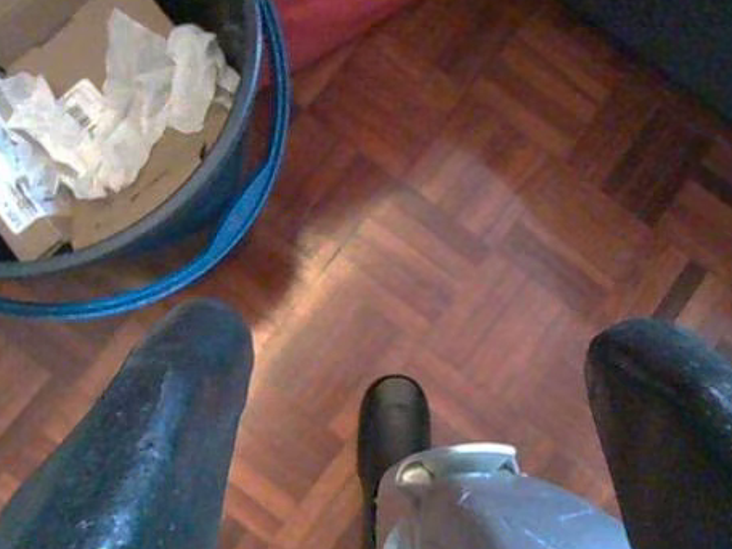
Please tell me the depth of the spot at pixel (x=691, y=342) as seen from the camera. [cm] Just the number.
8.3
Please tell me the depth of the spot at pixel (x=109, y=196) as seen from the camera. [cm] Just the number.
49.1
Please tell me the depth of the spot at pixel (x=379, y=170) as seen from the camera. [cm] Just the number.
67.6
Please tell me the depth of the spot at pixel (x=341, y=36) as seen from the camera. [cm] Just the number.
66.1
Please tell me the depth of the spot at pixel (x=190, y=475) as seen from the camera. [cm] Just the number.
6.8
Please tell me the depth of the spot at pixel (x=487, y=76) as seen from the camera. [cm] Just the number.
69.9
